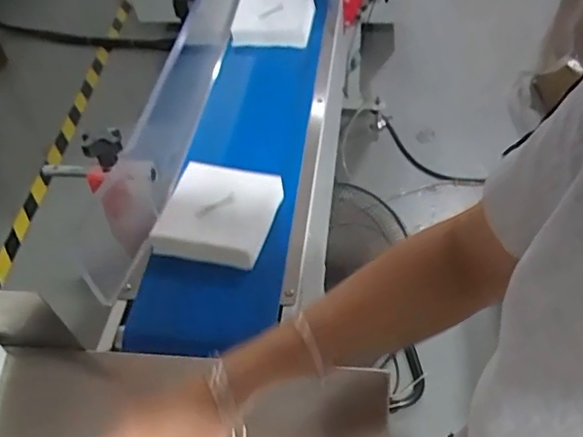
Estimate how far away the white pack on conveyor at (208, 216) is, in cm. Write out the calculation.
Edges: (164, 206), (272, 225)
Actual size ≈ 12.6 cm
Apparent size = √((272 − 164)² + (225 − 206)²) = 110 px
Focal length ≈ 540 px
Distance from the camera = focal length × actual size / apparent size = 540 × 12.6 / 110 = 61.9 cm
